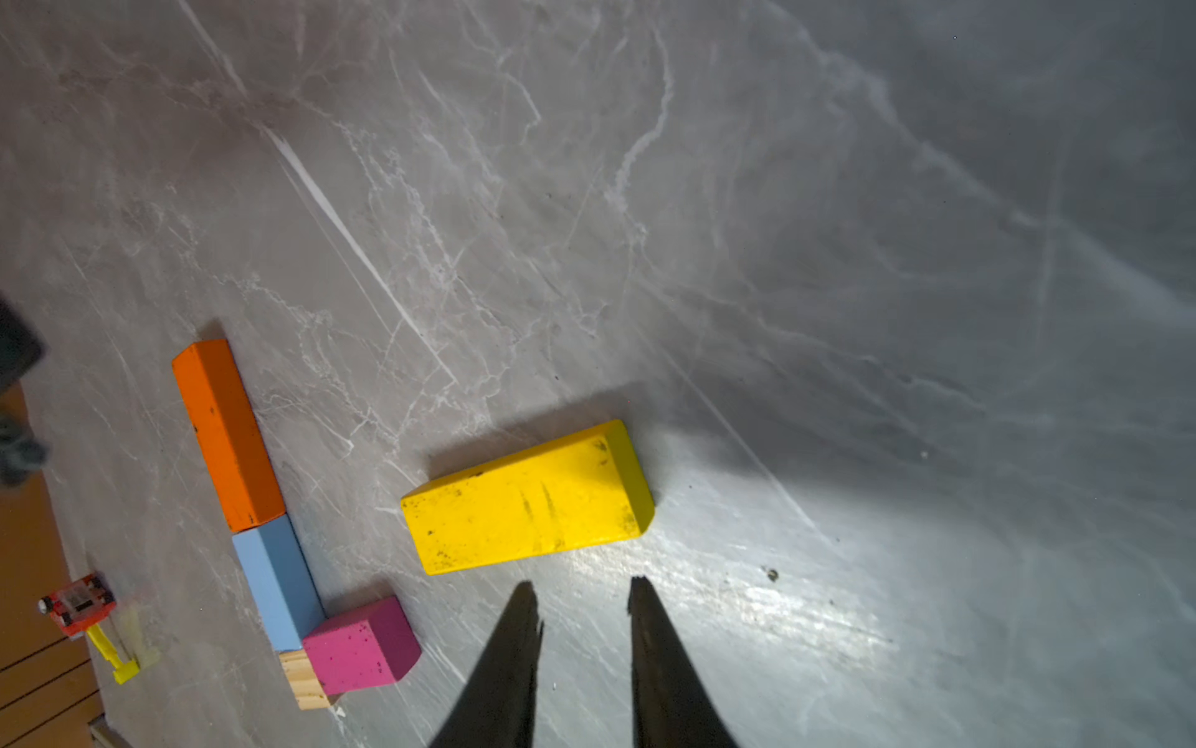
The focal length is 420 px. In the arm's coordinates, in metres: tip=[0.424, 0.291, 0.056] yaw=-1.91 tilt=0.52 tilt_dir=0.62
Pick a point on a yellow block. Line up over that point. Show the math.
Yellow block: at (558, 497)
Where the gripper would land: (625, 545)
Offset right in the image ≈ -0.022 m
Offset up in the image ≈ 0.009 m
Image right, in the arm's axes = (cos(yaw), sin(yaw)) = (cos(-1.91), sin(-1.91)) = (-0.333, -0.943)
Image up, in the arm's axes = (-sin(yaw), cos(yaw)) = (0.943, -0.333)
Move = offset right × image right + offset up × image up = -0.022 × (-0.333, -0.943) + 0.009 × (0.943, -0.333) = (0.016, 0.018) m
Target = tip + move = (0.424, 0.291) + (0.016, 0.018) = (0.440, 0.309) m
Distance to move = √(0.016² + 0.018²) = 0.024 m
Lined up before moving (within 0.02 m)? 0.024 ≥ 0.02, so no
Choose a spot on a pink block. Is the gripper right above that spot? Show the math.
Pink block: at (363, 647)
Where the gripper would land: (625, 545)
Offset right in the image ≈ -0.120 m
Offset up in the image ≈ -0.078 m
Image right, in the arm's axes = (cos(yaw), sin(yaw)) = (cos(-1.91), sin(-1.91)) = (-0.333, -0.943)
Image up, in the arm's axes = (-sin(yaw), cos(yaw)) = (0.943, -0.333)
Move = offset right × image right + offset up × image up = -0.120 × (-0.333, -0.943) + (-0.078) × (0.943, -0.333) = (-0.034, 0.139) m
Target = tip + move = (0.424, 0.291) + (-0.034, 0.139) = (0.390, 0.430) m
Distance to move = √((-0.034)² + 0.139²) = 0.143 m
Lined up (within 0.02 m)? 0.143 ≥ 0.02, so no
